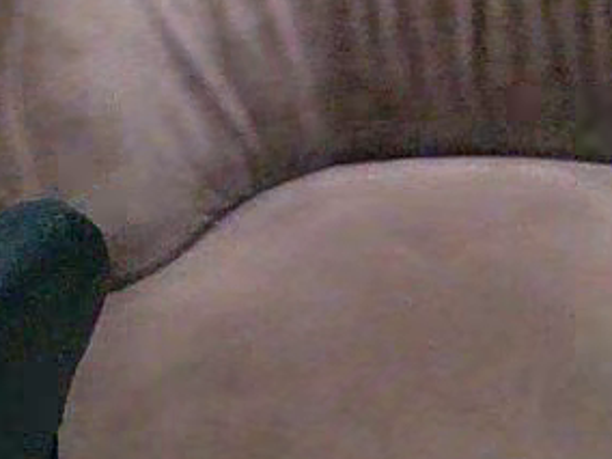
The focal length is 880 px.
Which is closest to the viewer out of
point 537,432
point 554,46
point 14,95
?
point 537,432

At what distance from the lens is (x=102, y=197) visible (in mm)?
665

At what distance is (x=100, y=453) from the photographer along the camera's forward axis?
1.887 ft

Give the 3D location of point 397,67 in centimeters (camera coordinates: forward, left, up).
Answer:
(75.1, -7.9, 13.9)

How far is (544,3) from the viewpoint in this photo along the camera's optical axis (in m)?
0.709

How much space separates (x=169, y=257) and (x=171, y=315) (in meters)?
0.078

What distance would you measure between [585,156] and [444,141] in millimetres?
122

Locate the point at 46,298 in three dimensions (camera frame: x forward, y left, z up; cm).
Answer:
(8.3, 2.4, -0.6)

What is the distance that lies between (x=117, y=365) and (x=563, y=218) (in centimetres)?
35.8

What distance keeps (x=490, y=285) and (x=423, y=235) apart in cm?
8.0

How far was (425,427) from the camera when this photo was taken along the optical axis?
539 millimetres

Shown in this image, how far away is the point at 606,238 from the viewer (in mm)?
668

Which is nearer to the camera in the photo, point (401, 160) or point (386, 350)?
point (386, 350)

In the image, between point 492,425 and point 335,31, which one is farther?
point 335,31

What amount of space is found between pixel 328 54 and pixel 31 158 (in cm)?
26.7

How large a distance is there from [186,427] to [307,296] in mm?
136

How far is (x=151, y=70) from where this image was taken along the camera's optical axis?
680mm

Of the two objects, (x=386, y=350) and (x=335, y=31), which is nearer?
(x=386, y=350)

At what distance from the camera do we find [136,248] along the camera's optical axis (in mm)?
702

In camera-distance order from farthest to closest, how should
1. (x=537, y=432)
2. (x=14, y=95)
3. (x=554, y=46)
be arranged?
(x=554, y=46)
(x=14, y=95)
(x=537, y=432)

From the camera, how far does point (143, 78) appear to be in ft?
2.214

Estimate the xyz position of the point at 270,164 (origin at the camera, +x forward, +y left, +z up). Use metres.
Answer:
(0.780, 0.031, 0.057)

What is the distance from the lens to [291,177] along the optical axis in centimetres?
79.7
